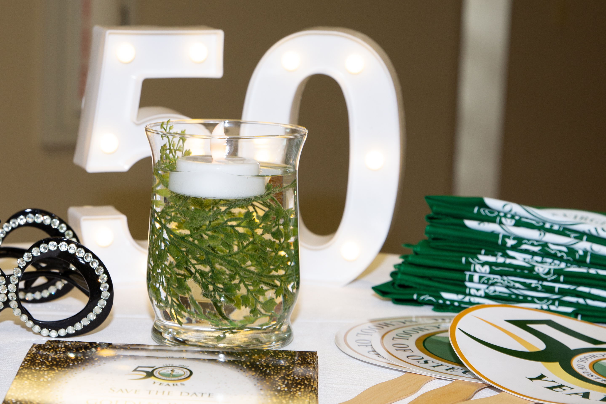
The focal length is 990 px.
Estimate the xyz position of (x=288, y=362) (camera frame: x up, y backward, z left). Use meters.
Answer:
(-0.15, -0.91, 0.01)

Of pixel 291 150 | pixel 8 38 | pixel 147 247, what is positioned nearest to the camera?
pixel 291 150

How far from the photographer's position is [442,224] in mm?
1172

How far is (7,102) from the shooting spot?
2598 millimetres

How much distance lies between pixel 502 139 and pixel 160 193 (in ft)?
11.1

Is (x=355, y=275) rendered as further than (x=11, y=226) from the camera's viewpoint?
Yes

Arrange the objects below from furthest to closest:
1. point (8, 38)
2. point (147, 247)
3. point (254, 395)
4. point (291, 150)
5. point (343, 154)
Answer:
point (343, 154), point (8, 38), point (147, 247), point (291, 150), point (254, 395)

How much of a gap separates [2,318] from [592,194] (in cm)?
420

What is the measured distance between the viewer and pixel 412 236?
3.74 m

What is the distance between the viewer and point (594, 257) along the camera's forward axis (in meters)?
1.12

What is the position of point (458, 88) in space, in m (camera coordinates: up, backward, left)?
(0.44, -3.88, -0.60)

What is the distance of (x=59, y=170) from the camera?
2724 mm

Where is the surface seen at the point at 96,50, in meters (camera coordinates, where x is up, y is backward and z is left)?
(0.19, -1.21, 0.25)

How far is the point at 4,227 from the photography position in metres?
1.00

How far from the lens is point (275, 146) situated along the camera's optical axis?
37.5 inches

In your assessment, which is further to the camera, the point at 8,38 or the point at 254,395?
the point at 8,38

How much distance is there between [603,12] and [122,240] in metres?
4.03

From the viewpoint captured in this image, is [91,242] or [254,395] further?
[91,242]

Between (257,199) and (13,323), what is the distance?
0.30 metres

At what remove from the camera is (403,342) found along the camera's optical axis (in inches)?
39.8

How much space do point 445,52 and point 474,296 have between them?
8.83ft

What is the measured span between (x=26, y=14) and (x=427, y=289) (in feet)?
5.85

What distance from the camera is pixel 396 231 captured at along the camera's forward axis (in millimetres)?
3695
